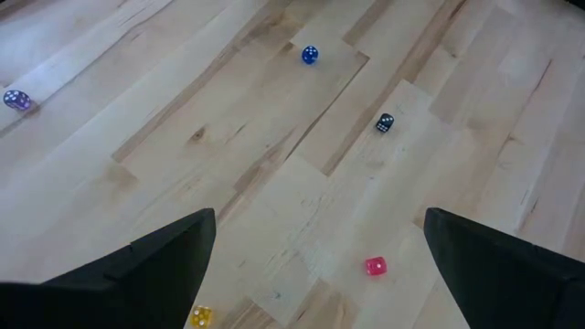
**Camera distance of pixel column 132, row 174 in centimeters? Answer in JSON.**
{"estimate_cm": 27.0}

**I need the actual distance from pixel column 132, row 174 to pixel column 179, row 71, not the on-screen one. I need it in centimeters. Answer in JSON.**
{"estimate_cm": 12.0}

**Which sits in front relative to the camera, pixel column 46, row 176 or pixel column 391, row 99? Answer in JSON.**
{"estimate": "pixel column 46, row 176"}

